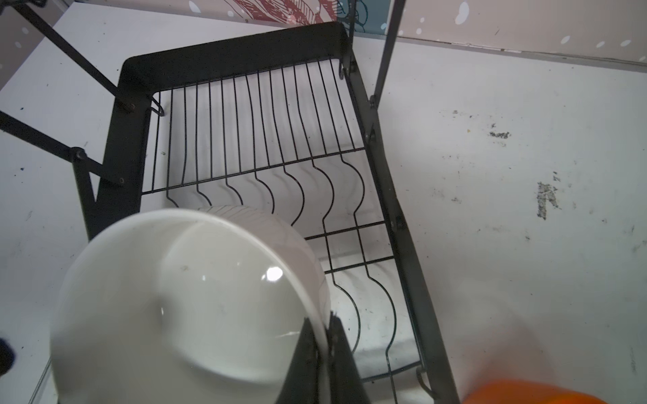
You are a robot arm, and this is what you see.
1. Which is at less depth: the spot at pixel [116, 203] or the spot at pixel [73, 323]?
the spot at pixel [73, 323]
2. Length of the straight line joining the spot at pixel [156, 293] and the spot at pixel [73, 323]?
1.2 inches
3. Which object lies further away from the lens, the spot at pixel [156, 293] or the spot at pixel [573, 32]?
the spot at pixel [573, 32]
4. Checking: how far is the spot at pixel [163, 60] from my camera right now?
11.2 inches
